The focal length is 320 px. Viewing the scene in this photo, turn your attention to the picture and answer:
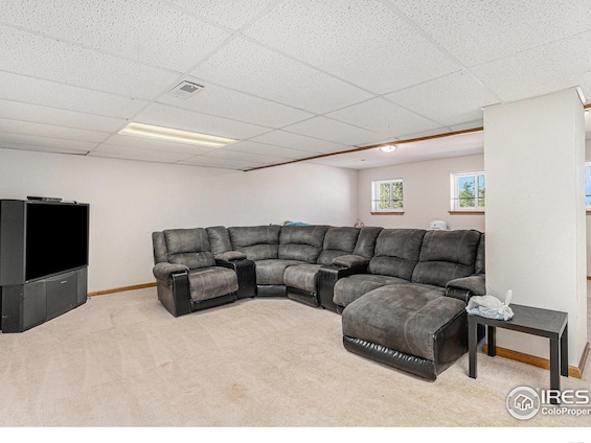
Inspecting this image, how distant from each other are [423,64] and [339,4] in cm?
82

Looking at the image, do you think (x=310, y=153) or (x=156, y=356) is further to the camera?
(x=310, y=153)

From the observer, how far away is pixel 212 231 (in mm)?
5274

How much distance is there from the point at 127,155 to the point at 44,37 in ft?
11.3

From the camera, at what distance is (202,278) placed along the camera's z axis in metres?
4.08

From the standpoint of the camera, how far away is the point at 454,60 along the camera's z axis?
1885mm

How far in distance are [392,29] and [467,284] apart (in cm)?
229

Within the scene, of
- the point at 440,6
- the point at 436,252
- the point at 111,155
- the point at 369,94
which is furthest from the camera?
the point at 111,155

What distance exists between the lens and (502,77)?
7.03 ft

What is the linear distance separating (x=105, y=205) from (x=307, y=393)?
4.33 meters

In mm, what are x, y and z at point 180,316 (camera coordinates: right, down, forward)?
(-1382, 1136, 3927)

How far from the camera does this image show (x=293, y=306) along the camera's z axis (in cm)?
433

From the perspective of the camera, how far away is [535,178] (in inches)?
101

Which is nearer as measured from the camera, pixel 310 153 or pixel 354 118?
pixel 354 118

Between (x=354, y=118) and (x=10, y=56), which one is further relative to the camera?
(x=354, y=118)

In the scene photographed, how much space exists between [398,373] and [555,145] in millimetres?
2140

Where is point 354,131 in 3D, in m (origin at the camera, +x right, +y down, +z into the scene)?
(0.65, -1.01, 3.58)

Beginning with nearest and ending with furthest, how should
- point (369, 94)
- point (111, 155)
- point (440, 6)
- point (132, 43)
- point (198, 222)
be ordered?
point (440, 6), point (132, 43), point (369, 94), point (111, 155), point (198, 222)

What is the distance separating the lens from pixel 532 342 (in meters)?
2.62

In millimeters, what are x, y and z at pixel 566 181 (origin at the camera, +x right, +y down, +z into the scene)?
(2050, -306, 2410)

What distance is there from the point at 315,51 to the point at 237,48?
0.42m

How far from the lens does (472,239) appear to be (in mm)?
3538

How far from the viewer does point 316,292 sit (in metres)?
4.24
